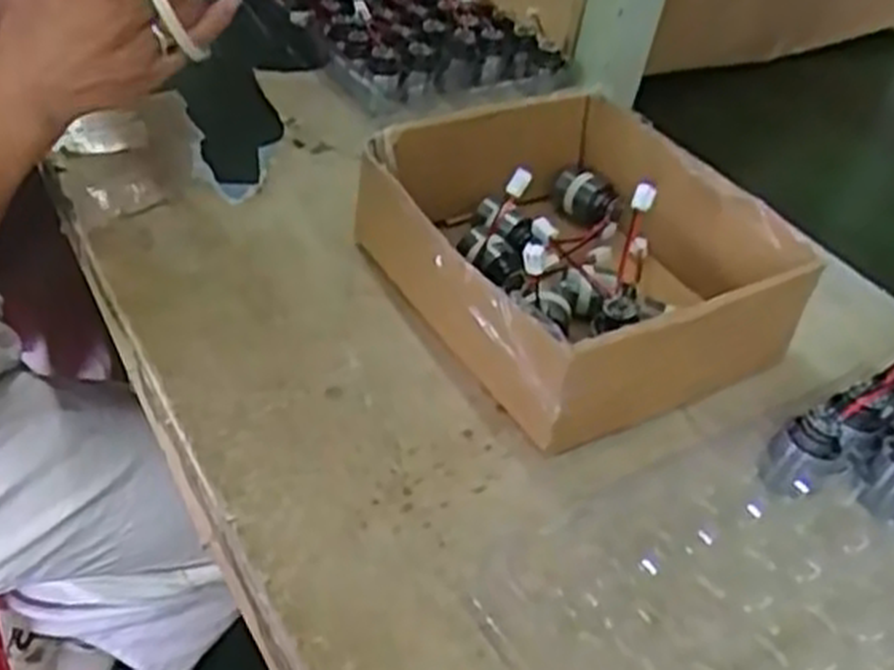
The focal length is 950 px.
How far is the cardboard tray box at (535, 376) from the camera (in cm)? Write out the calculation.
Endpoints: (454, 112), (711, 394)
Physical span ≈ 21.9 cm
Apparent span = √((711 - 454)² + (394 - 112)²) = 382 px
Distance from the camera = focal length · physical span / apparent span = 950 · 21.9 / 382 = 54.5 cm
